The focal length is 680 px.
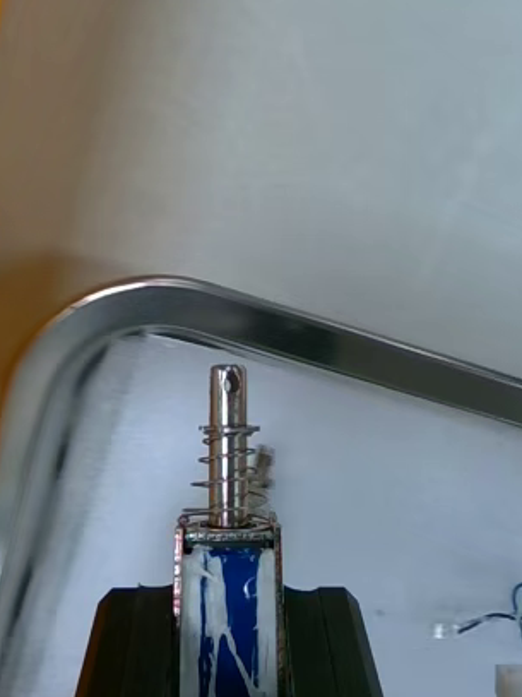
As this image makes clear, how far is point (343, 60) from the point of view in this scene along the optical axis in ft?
0.578

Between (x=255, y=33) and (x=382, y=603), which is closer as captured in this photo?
(x=255, y=33)

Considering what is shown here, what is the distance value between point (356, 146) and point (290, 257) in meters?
0.036

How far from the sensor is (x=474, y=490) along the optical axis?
0.211 meters

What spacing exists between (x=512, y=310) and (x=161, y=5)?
131mm

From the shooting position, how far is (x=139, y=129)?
17.5 centimetres

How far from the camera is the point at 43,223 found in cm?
17.9

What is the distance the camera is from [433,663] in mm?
226

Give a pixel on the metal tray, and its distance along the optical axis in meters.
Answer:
(351,343), 0.164 meters

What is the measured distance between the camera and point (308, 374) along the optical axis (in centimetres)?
19.5

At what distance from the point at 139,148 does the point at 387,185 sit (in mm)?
69

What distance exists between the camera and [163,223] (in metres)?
0.182

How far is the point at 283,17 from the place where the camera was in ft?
0.563

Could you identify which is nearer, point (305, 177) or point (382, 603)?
point (305, 177)

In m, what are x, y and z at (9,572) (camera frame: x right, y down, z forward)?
(-0.067, 0.059, 0.180)

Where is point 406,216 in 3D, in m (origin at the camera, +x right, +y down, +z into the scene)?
(0.041, -0.037, 0.190)

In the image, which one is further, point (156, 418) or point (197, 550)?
point (156, 418)

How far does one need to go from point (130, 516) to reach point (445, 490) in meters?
0.095
